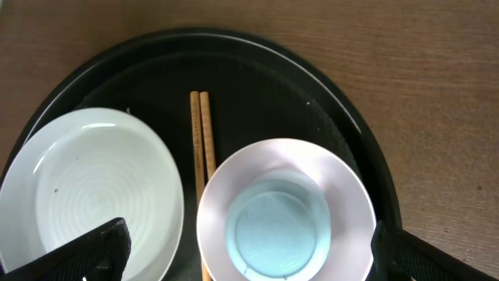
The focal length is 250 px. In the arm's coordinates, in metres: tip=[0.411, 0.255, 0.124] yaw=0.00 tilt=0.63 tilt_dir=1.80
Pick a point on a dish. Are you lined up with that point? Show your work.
Dish: pixel (92, 174)
Spot straight below the gripper: (259, 219)
Error right in the picture ~ -0.180 m
Error up in the picture ~ 0.027 m
Picture right, in the arm's axes = (cos(yaw), sin(yaw)) = (cos(0.00), sin(0.00)) = (1.000, 0.000)
Picture up, in the arm's axes = (-sin(yaw), cos(yaw)) = (0.000, 1.000)
Move = error right * picture right + error up * picture up = -0.180 * (1.000, 0.000) + 0.027 * (0.000, 1.000) = (-0.180, 0.027) m
New position = tip + move = (0.411, 0.255) + (-0.180, 0.027) = (0.231, 0.282) m
Length of the move = sqrt((-0.180)**2 + 0.027**2) = 0.182 m
Lined up (within 0.02 m)? 0.182 >= 0.02, so no
